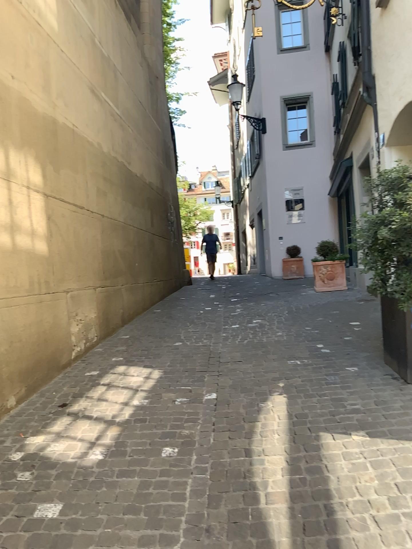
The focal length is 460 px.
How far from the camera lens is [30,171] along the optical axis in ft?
12.8

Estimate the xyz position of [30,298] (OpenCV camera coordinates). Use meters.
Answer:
(-1.44, 0.21, 3.74)

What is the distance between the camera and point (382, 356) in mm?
4078

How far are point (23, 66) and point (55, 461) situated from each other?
10.6 feet

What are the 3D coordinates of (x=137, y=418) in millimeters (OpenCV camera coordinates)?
(-470, 982, 3104)

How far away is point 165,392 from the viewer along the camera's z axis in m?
3.57

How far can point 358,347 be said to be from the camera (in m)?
4.40

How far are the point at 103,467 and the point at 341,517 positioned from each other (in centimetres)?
125

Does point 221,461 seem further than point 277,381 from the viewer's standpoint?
No

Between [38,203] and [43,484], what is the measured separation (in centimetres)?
246

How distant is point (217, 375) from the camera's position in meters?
3.92

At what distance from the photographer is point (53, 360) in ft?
13.5

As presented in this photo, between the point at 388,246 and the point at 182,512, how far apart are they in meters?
2.33

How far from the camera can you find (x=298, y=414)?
9.79 ft

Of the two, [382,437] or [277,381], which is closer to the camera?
[382,437]

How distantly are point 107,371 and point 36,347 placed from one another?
26.5 inches

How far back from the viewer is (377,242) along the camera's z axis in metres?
3.48

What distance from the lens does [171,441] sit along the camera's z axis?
2754mm

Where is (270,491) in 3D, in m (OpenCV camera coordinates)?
(0.30, 1.03, 2.17)

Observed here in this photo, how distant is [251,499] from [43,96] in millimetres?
3889
